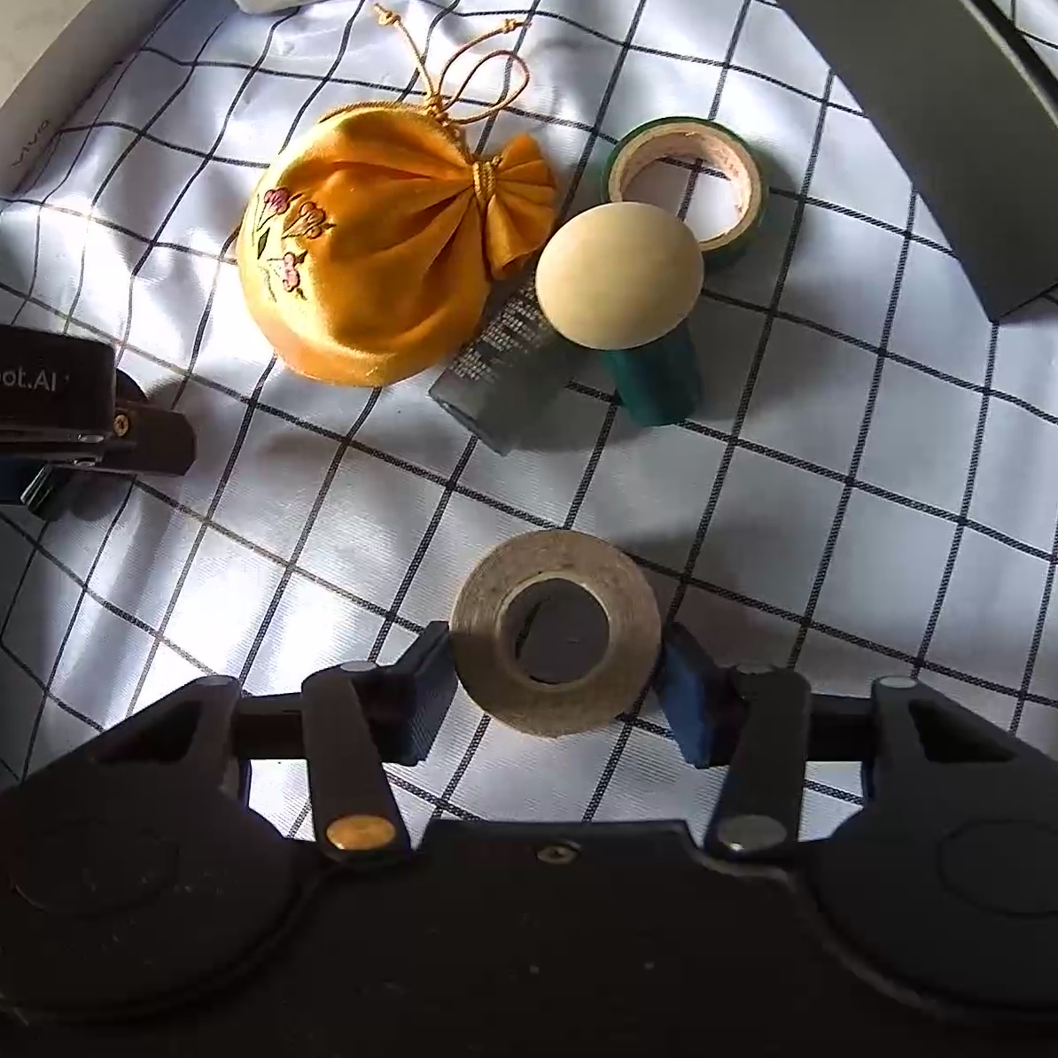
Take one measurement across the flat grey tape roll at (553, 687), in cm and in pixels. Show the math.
Actual size: about 4.1 cm
Edge pixels: (539, 530), (575, 733)
Size in pixels = sqrt((575 - 539)^2 + (733 - 530)^2) = 206 px
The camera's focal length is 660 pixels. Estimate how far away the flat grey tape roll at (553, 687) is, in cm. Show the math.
Distance = focal length * actual size / size in pixels = 660 * 4.1 / 206 = 13.1 cm
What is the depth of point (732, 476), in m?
0.17
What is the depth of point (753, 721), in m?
0.08
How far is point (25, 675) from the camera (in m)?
0.17
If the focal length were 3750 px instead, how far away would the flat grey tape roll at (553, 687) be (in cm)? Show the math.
Distance = focal length * actual size / size in pixels = 3750 * 4.1 / 206 = 74.6 cm
